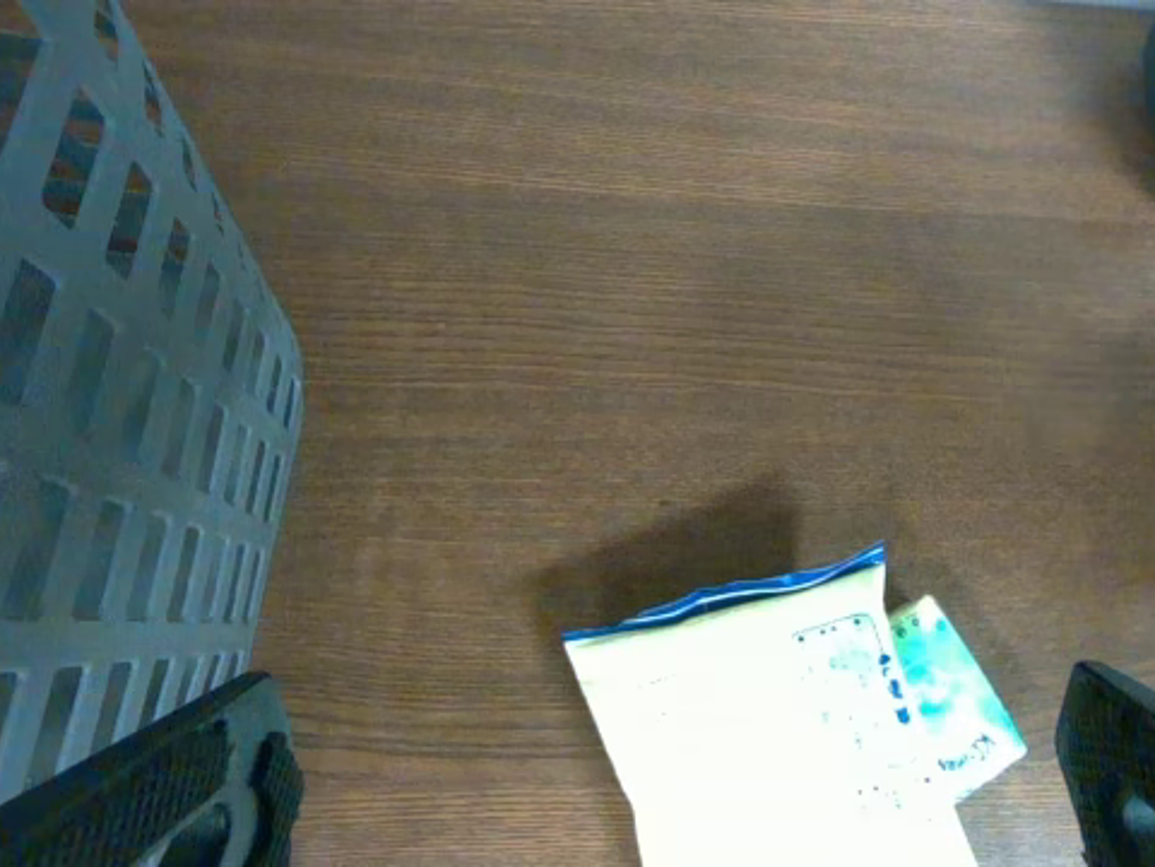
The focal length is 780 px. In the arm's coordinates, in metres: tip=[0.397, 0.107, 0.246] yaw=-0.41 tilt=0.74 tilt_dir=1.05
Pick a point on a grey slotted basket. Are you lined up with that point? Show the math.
Grey slotted basket: at (107, 357)
Going straight down, the gripper lands at: (621, 677)
Error right in the picture ≈ -0.129 m
Error up in the picture ≈ 0.075 m
Picture right, in the arm's axes = (cos(yaw), sin(yaw)) = (cos(-0.41), sin(-0.41)) = (0.917, -0.399)
Picture up, in the arm's axes = (-sin(yaw), cos(yaw)) = (0.399, 0.917)
Move = error right × picture right + error up × picture up = -0.129 × (0.917, -0.399) + 0.075 × (0.399, 0.917) = (-0.088, 0.120) m
Target = tip + move = (0.397, 0.107) + (-0.088, 0.120) = (0.309, 0.227) m
Distance to move = √((-0.088)² + 0.120²) = 0.149 m
Lined up (within 0.02 m)? 0.149 ≥ 0.02, so no
